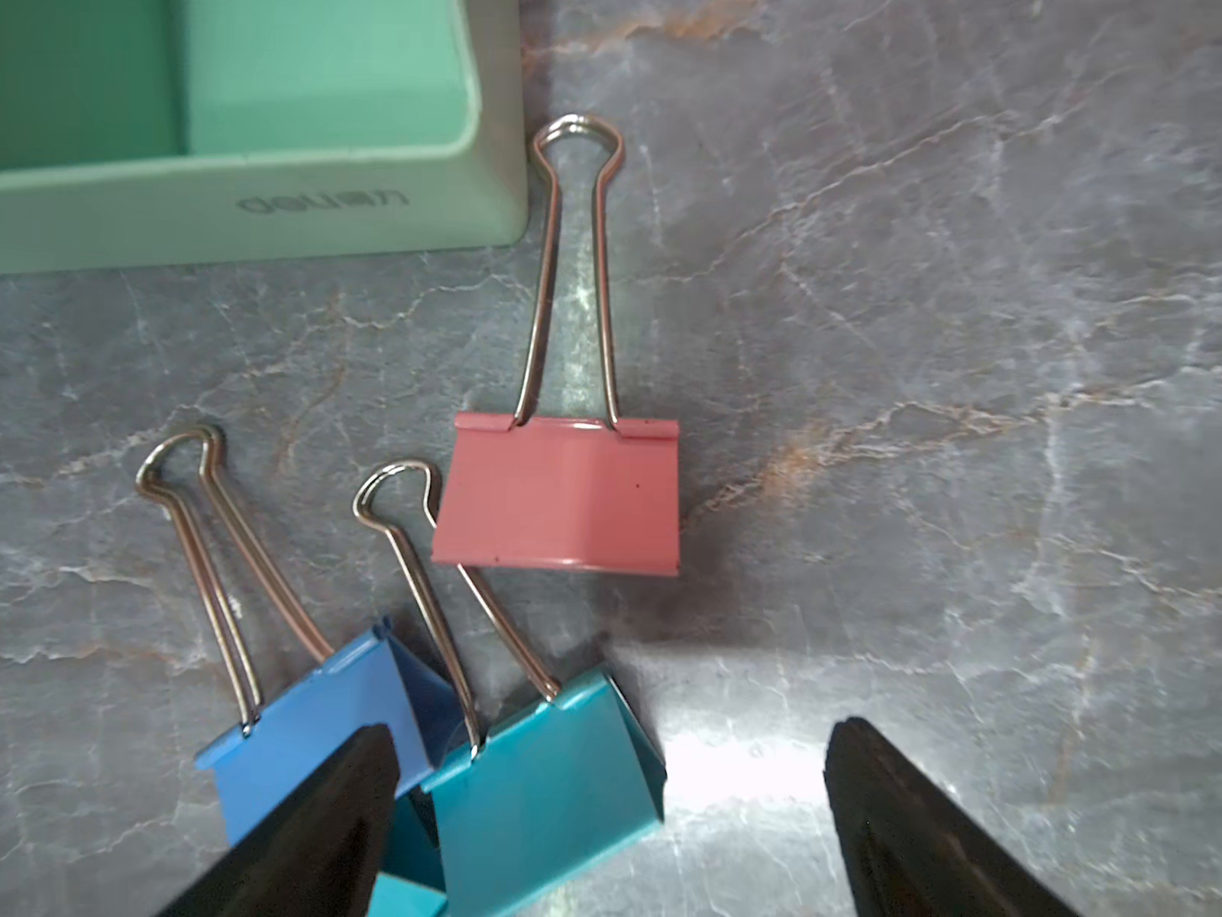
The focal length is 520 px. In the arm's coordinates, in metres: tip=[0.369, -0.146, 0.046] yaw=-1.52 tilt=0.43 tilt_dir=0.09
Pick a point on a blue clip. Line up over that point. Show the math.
Blue clip: at (328, 698)
Spot straight below the gripper: (614, 679)
Gap right in the image ≈ -0.064 m
Gap up in the image ≈ -0.001 m
Image right, in the arm's axes = (cos(yaw), sin(yaw)) = (cos(-1.52), sin(-1.52)) = (0.051, -0.999)
Image up, in the arm's axes = (-sin(yaw), cos(yaw)) = (0.999, 0.051)
Move = gap right · image right + gap up · image up = -0.064 · (0.051, -0.999) + (-0.001) · (0.999, 0.051) = (-0.004, 0.064) m
Target = tip + move = (0.369, -0.146) + (-0.004, 0.064) = (0.365, -0.082) m
Distance to move = √((-0.004)² + 0.064²) = 0.064 m
Lined up before moving (within 0.02 m)? 0.064 ≥ 0.02, so no
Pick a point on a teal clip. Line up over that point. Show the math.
Teal clip: at (543, 785)
Spot straight below the gripper: (614, 679)
Gap right in the image ≈ -0.016 m
Gap up in the image ≈ -0.020 m
Image right, in the arm's axes = (cos(yaw), sin(yaw)) = (cos(-1.52), sin(-1.52)) = (0.051, -0.999)
Image up, in the arm's axes = (-sin(yaw), cos(yaw)) = (0.999, 0.051)
Move = gap right · image right + gap up · image up = -0.016 · (0.051, -0.999) + (-0.020) · (0.999, 0.051) = (-0.021, 0.015) m
Target = tip + move = (0.369, -0.146) + (-0.021, 0.015) = (0.348, -0.131) m
Distance to move = √((-0.021)² + 0.015²) = 0.026 m
Lined up before moving (within 0.02 m)? 0.026 ≥ 0.02, so no
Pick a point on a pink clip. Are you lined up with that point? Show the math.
Pink clip: at (558, 492)
Spot straight below the gripper: (614, 679)
Gap right in the image ≈ -0.012 m
Gap up in the image ≈ 0.043 m
Image right, in the arm's axes = (cos(yaw), sin(yaw)) = (cos(-1.52), sin(-1.52)) = (0.051, -0.999)
Image up, in the arm's axes = (-sin(yaw), cos(yaw)) = (0.999, 0.051)
Move = gap right · image right + gap up · image up = -0.012 · (0.051, -0.999) + 0.043 · (0.999, 0.051) = (0.042, 0.014) m
Target = tip + move = (0.369, -0.146) + (0.042, 0.014) = (0.411, -0.132) m
Distance to move = √(0.042² + 0.014²) = 0.044 m
Lined up (within 0.02 m)? 0.044 ≥ 0.02, so no
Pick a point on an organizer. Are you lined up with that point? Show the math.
Organizer: at (201, 214)
Spot straight below the gripper: (614, 679)
Gap right in the image ≈ -0.078 m
Gap up in the image ≈ 0.094 m
Image right, in the arm's axes = (cos(yaw), sin(yaw)) = (cos(-1.52), sin(-1.52)) = (0.051, -0.999)
Image up, in the arm's axes = (-sin(yaw), cos(yaw)) = (0.999, 0.051)
Move = gap right · image right + gap up · image up = -0.078 · (0.051, -0.999) + 0.094 · (0.999, 0.051) = (0.090, 0.083) m
Target = tip + move = (0.369, -0.146) + (0.090, 0.083) = (0.459, -0.063) m
Distance to move = √(0.090² + 0.083²) = 0.122 m
Lined up (within 0.02 m)? 0.122 ≥ 0.02, so no
